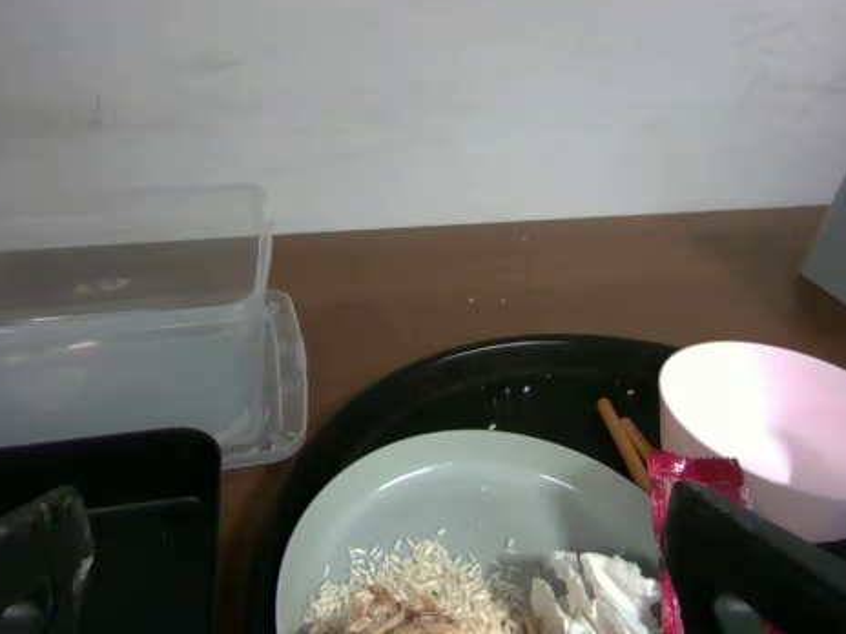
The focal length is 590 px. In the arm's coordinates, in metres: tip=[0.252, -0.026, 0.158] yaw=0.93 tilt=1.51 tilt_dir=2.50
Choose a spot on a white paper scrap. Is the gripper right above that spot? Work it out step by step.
White paper scrap: at (598, 589)
Going straight down, the gripper lands: below the image
Error right in the image ≈ 0.089 m
Error up in the image ≈ 0.084 m
Image right, in the arm's axes = (cos(yaw), sin(yaw)) = (cos(0.93), sin(0.93)) = (0.598, 0.802)
Image up, in the arm's axes = (-sin(yaw), cos(yaw)) = (-0.802, 0.598)
Move = error right × image right + error up × image up = 0.089 × (0.598, 0.802) + 0.084 × (-0.802, 0.598) = (-0.014, 0.122) m
Target = tip + move = (0.252, -0.026) + (-0.014, 0.122) = (0.238, 0.096) m
Distance to move = √((-0.014)² + 0.122²) = 0.123 m
Lined up (within 0.02 m)? 0.123 ≥ 0.02, so no
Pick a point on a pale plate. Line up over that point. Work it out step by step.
Pale plate: at (471, 498)
Going straight down, the gripper lands: below the image
Error right in the image ≈ 0.049 m
Error up in the image ≈ 0.152 m
Image right, in the arm's axes = (cos(yaw), sin(yaw)) = (cos(0.93), sin(0.93)) = (0.598, 0.802)
Image up, in the arm's axes = (-sin(yaw), cos(yaw)) = (-0.802, 0.598)
Move = error right × image right + error up × image up = 0.049 × (0.598, 0.802) + 0.152 × (-0.802, 0.598) = (-0.093, 0.130) m
Target = tip + move = (0.252, -0.026) + (-0.093, 0.130) = (0.159, 0.104) m
Distance to move = √((-0.093)² + 0.130²) = 0.160 m
Already lined up (within 0.02 m)? 0.160 ≥ 0.02, so no
